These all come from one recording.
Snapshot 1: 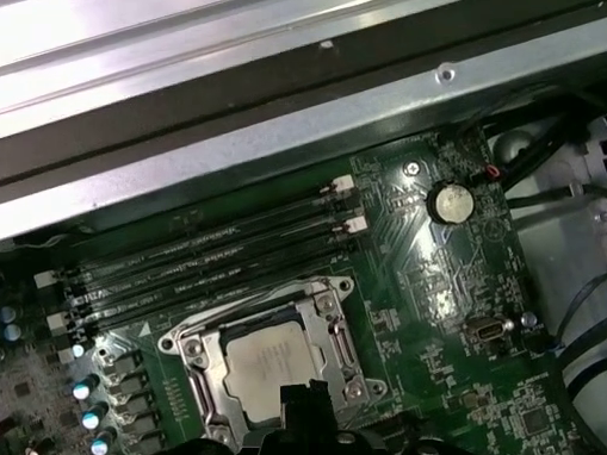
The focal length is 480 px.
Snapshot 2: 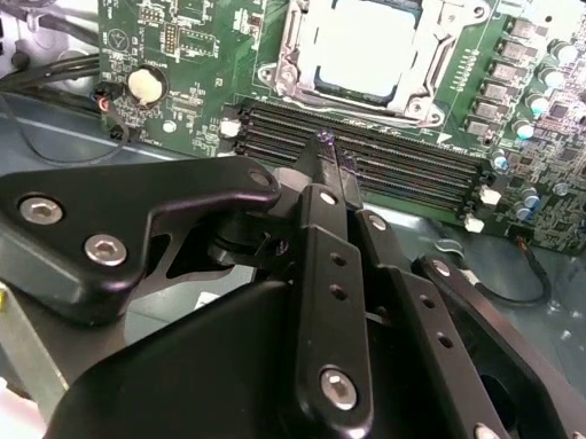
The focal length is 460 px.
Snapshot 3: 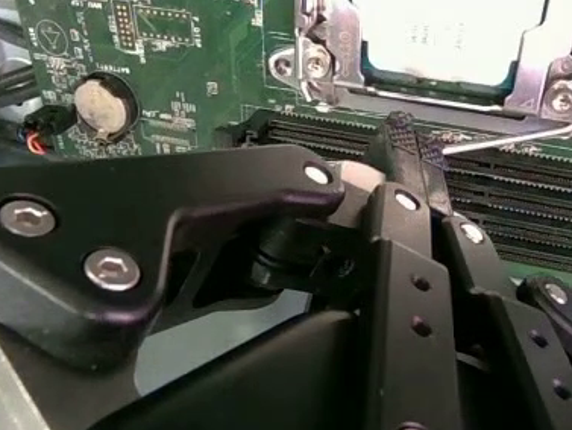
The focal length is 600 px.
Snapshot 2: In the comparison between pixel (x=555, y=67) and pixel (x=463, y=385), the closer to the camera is pixel (x=463, y=385).
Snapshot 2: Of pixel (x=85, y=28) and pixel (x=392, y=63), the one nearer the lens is pixel (x=392, y=63).
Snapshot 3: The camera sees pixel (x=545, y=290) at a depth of eleven centimetres.
